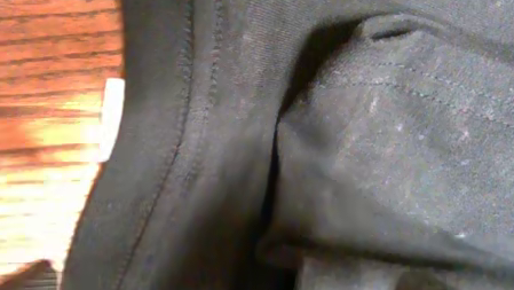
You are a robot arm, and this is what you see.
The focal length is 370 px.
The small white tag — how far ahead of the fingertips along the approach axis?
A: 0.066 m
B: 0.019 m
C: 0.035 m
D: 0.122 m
C: 0.035 m

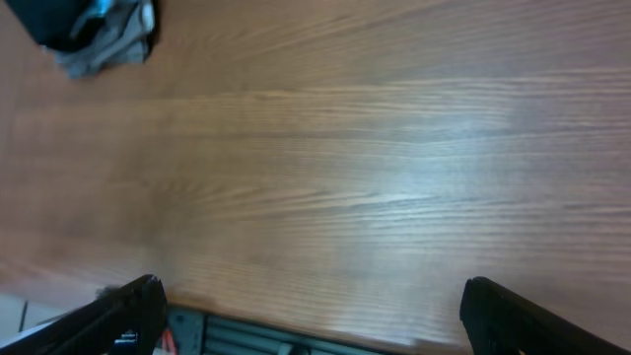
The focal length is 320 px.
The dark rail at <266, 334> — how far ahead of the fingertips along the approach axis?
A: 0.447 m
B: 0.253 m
B: 0.253 m

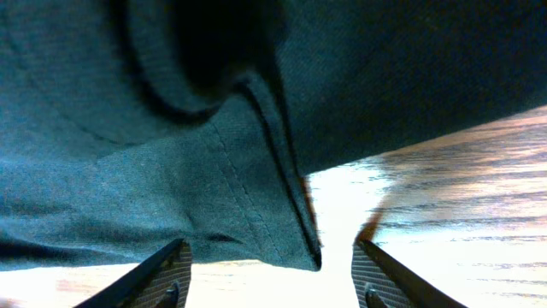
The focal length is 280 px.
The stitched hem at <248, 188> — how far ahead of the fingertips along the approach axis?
0.005 m

